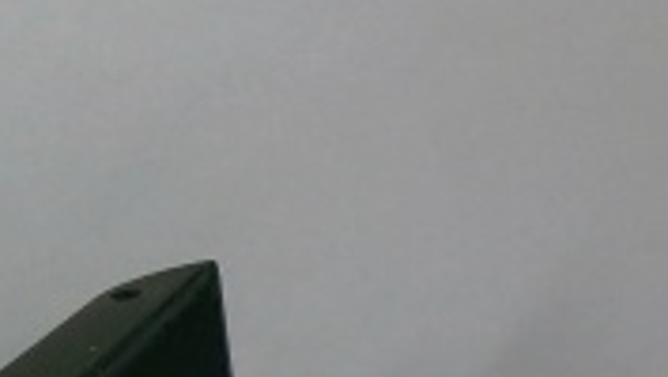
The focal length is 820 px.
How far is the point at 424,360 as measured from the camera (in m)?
0.149

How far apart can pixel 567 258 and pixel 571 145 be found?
0.031 m

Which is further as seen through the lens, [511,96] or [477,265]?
[511,96]

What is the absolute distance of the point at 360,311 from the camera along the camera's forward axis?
0.508 ft

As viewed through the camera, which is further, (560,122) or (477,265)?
(560,122)

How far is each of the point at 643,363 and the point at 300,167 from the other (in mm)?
80

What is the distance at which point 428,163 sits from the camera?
17.6 cm

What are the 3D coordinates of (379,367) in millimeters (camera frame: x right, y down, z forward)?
(8, 32, 148)

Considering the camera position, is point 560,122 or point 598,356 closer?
point 598,356

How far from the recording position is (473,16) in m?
0.205

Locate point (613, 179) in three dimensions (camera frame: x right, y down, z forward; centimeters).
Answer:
(6.2, -0.3, 17.7)

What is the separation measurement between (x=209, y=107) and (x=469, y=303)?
0.224ft

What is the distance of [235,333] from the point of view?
0.497ft

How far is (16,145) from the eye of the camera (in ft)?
0.570

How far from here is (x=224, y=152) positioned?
0.176 m

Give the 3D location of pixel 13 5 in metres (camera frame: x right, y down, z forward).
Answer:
(-0.065, -0.037, 0.196)

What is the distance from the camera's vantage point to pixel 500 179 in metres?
0.175

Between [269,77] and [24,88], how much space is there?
4.7 centimetres

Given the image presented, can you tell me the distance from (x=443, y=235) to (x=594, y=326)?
35 mm

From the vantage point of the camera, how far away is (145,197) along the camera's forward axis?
16.8 centimetres
